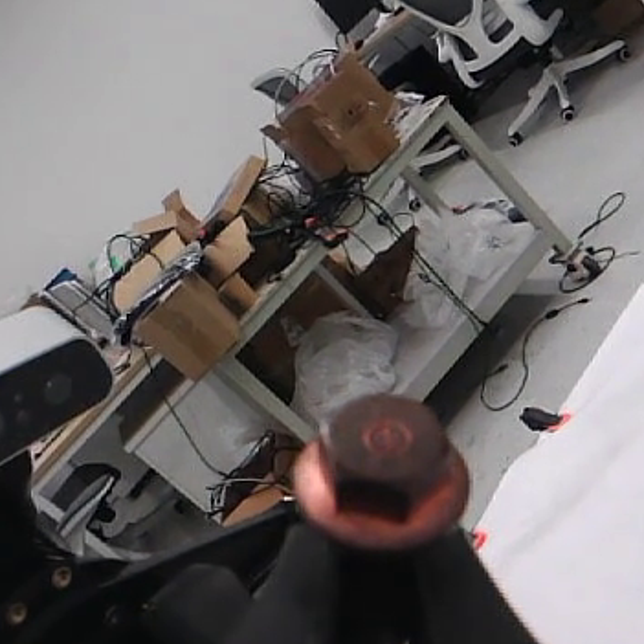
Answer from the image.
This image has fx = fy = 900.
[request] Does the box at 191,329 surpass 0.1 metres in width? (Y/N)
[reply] Y
